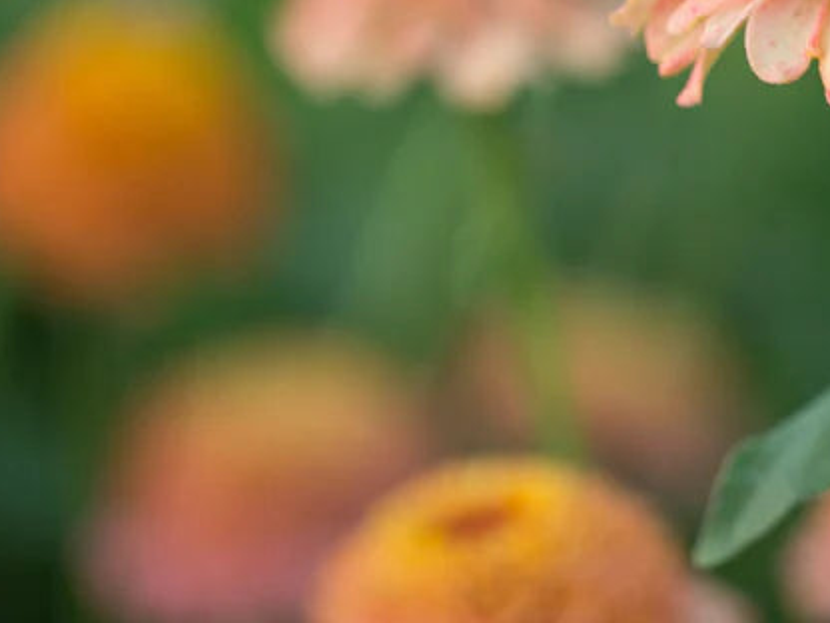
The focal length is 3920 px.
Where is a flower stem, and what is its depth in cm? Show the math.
Pixel: (527, 290)
Edges: (487, 114), (567, 458)
Size in the image = sqrt((567 - 487)**2 + (458 - 114)**2) = 353 px
Actual size ~ 5.2 cm
Distance from the camera = focal length * actual size / size in the image = 3920 * 5.2 / 353 = 57.7 cm
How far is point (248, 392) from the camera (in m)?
0.685
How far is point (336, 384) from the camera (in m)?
0.681
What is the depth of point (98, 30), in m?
0.720
